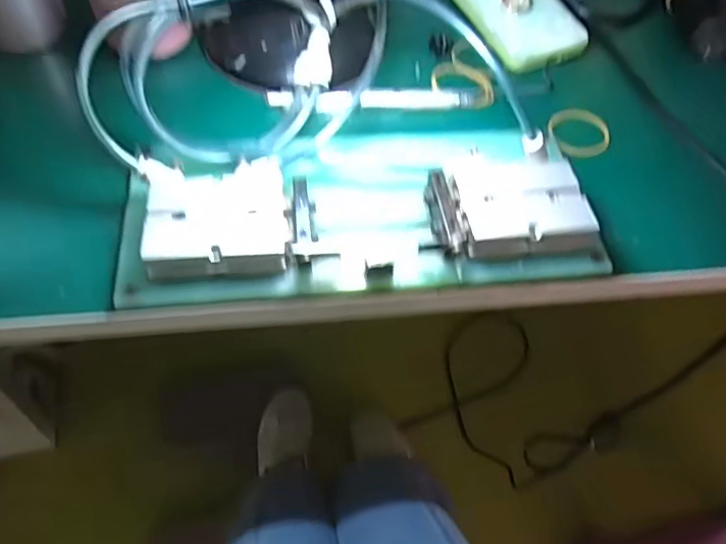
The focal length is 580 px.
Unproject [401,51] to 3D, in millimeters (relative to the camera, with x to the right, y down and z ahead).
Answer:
(30, -176, 461)

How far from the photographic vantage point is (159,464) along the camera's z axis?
3.245ft

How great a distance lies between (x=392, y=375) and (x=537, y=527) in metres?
0.361

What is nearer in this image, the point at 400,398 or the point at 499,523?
the point at 499,523

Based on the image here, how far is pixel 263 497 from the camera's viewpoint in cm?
52.1

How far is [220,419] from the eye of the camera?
106.3 centimetres

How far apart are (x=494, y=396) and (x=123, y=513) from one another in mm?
655

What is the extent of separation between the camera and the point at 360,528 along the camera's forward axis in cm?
49.6

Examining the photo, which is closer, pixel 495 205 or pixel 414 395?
pixel 495 205

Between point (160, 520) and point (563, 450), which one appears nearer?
point (563, 450)

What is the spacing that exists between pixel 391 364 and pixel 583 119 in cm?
77.3

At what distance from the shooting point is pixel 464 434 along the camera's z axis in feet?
3.399

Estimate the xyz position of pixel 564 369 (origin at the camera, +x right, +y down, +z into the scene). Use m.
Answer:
(0.355, 0.172, 1.022)

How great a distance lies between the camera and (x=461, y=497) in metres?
0.979

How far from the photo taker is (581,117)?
1.373ft

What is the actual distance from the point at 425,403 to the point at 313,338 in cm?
25.1

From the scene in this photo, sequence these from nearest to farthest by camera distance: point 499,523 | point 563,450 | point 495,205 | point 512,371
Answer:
point 495,205
point 563,450
point 499,523
point 512,371

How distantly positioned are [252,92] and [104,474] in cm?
76.2

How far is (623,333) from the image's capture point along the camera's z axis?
0.900 meters

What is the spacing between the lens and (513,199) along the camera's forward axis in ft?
1.105

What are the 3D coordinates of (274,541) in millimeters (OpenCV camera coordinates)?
(-74, 226, 485)

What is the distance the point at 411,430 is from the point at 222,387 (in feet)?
1.178

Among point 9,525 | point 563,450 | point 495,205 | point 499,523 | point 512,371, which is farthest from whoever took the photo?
point 512,371
